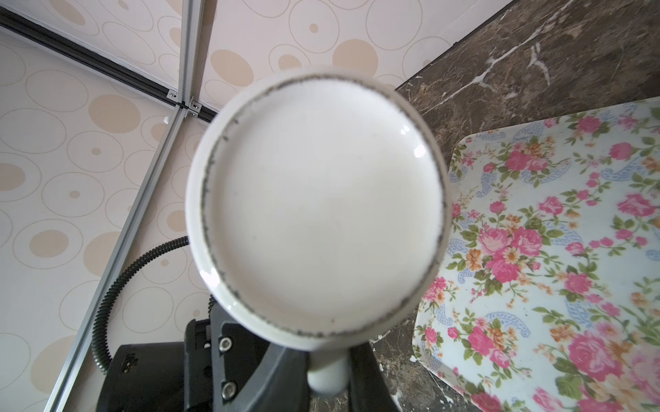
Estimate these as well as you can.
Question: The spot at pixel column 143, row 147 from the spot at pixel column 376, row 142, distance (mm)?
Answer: 804 millimetres

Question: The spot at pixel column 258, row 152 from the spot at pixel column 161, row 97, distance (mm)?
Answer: 818 millimetres

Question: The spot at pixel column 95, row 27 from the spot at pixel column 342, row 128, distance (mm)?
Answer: 831 millimetres

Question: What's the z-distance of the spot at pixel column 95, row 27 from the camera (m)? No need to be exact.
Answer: 0.55 metres

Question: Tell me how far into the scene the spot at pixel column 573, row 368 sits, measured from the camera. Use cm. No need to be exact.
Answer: 20 centimetres

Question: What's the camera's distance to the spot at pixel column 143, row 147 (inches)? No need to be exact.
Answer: 25 inches

